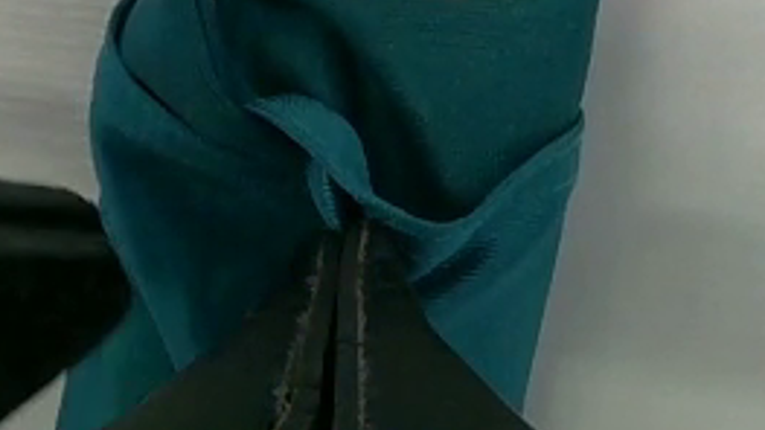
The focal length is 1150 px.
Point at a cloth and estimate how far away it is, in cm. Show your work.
Pixel: (333, 56)
Edges: (94, 152), (561, 213)
Apparent size = sqrt((561 - 94)**2 + (213 - 152)**2) = 471 px
True size ~ 6.5 cm
Depth = focal length * true size / apparent size = 1150 * 6.5 / 471 = 15.9 cm
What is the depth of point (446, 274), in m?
0.151
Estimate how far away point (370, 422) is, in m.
0.084
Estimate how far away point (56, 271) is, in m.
0.125
